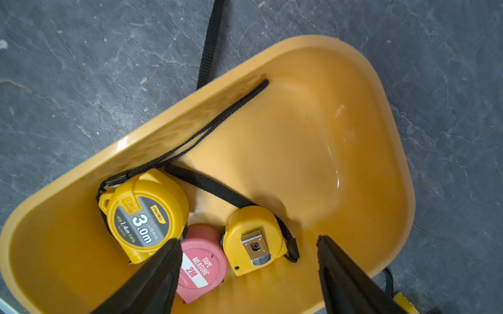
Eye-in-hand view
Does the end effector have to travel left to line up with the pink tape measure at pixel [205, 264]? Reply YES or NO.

YES

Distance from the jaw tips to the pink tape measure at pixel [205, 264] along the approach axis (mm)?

40 mm.

